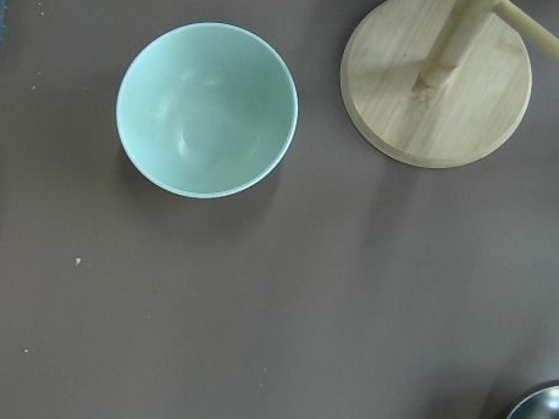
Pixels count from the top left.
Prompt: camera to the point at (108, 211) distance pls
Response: 0.458 m

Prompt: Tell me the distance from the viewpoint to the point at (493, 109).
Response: 0.454 m

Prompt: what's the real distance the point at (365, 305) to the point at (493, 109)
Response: 0.185 m

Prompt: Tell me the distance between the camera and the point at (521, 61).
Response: 0.461 m

